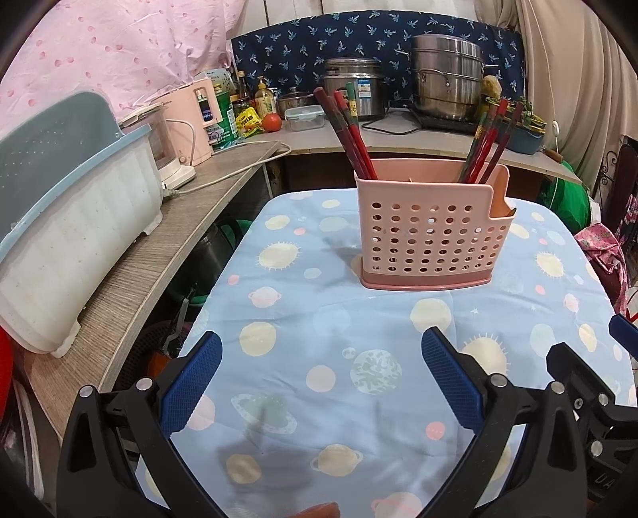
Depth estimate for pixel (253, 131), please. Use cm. 83.5 cm
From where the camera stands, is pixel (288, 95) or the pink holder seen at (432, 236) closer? The pink holder seen at (432, 236)
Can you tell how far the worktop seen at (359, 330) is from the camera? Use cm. 26.4 cm
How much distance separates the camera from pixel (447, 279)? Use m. 0.277 m
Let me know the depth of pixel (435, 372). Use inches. 3.6 in
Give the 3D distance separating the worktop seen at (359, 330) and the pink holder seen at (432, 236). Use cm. 13.1 cm
